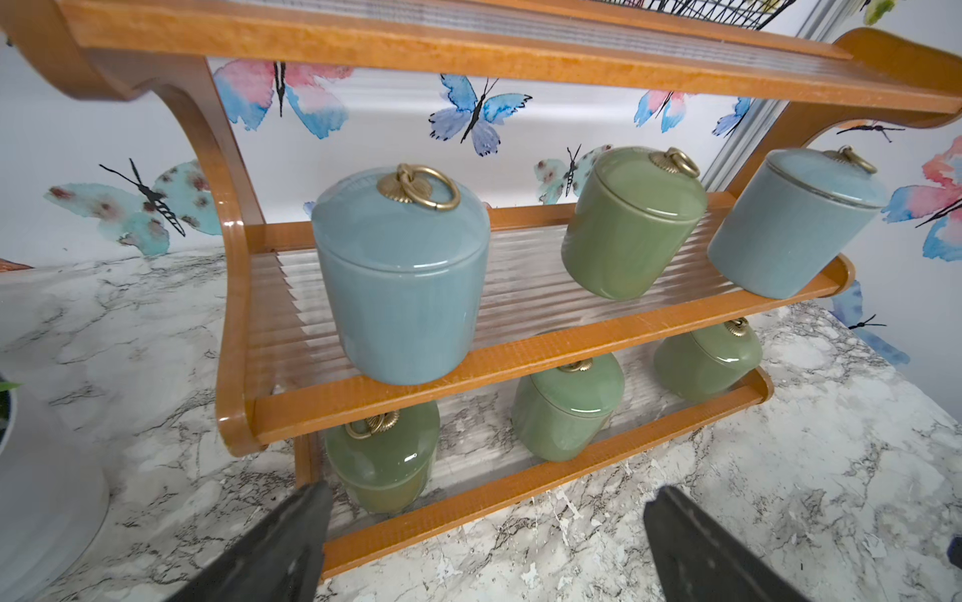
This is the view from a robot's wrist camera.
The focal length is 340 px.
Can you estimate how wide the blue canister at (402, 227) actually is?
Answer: Around 6.7 centimetres, I'd say.
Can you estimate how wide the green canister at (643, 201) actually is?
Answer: 7.0 centimetres wide.
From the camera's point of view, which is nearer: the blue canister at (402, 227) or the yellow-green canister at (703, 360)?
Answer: The blue canister, it seems.
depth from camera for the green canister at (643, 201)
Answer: It's 19.9 centimetres away.
